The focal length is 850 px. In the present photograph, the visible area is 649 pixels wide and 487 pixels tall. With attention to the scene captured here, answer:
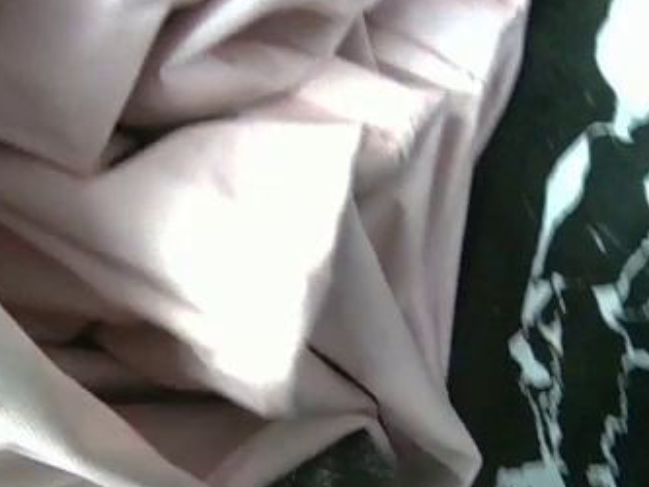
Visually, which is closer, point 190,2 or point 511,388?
point 190,2

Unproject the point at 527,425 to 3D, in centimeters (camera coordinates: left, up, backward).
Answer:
(-3.2, -2.8, -12.8)

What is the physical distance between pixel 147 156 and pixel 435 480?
0.205 feet

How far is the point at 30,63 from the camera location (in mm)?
110

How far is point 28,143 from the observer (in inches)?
4.49

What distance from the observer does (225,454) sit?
0.112 meters

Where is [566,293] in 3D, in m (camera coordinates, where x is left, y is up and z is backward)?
(-0.035, -0.007, -0.119)

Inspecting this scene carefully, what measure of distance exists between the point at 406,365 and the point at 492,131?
3.6cm

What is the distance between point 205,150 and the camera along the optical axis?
112mm

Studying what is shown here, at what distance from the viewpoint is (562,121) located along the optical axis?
115mm

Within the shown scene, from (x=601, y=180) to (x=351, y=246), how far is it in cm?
3.5

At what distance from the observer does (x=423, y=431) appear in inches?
4.70

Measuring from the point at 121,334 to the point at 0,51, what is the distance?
40 millimetres

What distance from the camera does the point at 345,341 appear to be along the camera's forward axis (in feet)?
0.364

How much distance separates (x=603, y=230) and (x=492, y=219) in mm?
18

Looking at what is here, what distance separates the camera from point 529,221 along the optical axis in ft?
0.399

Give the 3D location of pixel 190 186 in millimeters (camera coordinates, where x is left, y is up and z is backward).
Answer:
(17, 7, -111)

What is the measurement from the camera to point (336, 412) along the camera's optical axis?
114 millimetres

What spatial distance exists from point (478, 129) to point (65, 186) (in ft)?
0.187
